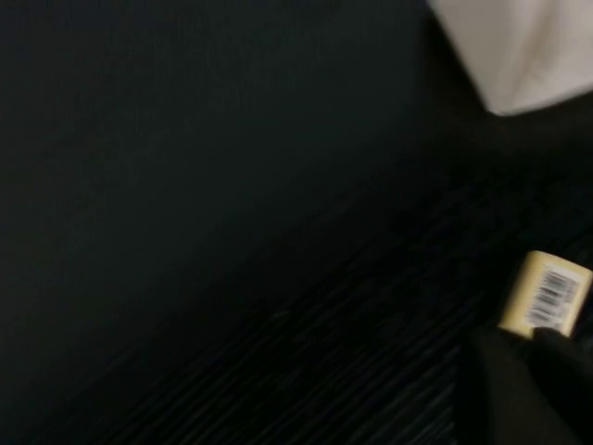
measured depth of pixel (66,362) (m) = 0.258
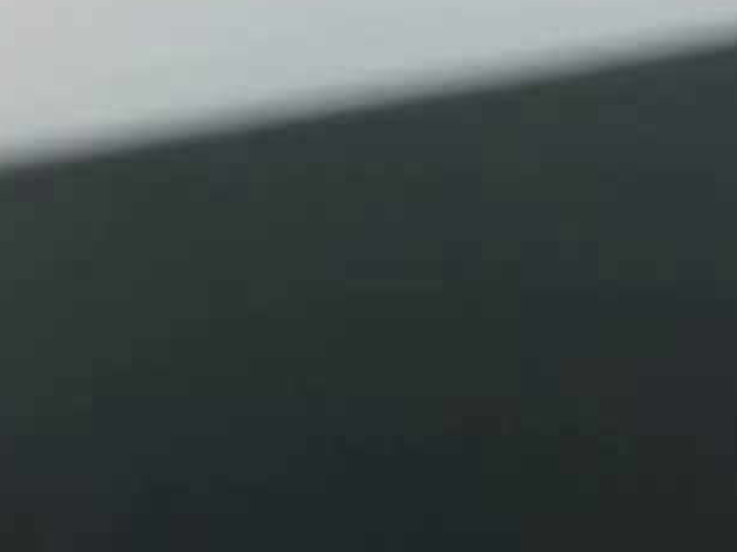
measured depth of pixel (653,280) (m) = 0.447
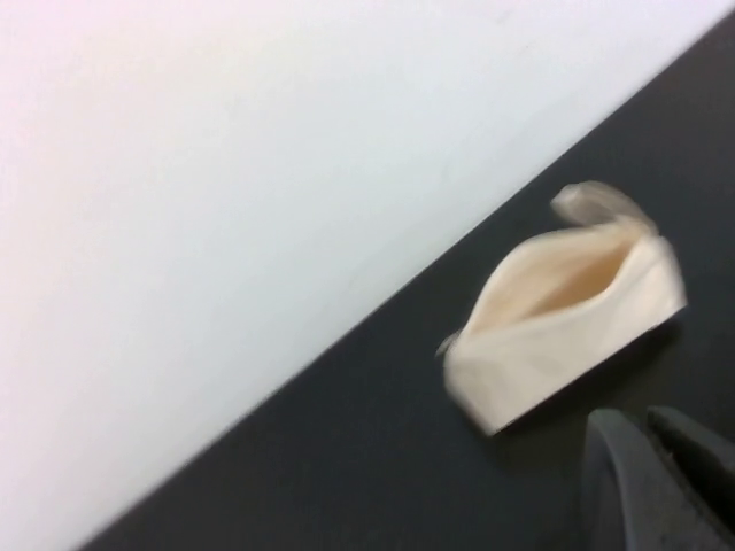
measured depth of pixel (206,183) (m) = 0.571
